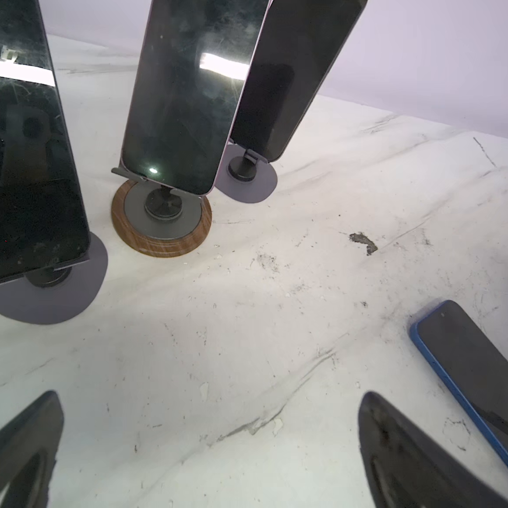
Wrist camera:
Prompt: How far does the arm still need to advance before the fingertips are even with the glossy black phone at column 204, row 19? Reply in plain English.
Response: Along where the gripper points, the separation between its tips and the glossy black phone at column 204, row 19 is 16.5cm.

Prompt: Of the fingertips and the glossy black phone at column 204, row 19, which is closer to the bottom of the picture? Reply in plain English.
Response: The fingertips are closer to the bottom edge than the glossy black phone at column 204, row 19.

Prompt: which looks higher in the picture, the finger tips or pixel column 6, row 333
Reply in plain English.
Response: In the picture, pixel column 6, row 333 appears higher than the finger tips.

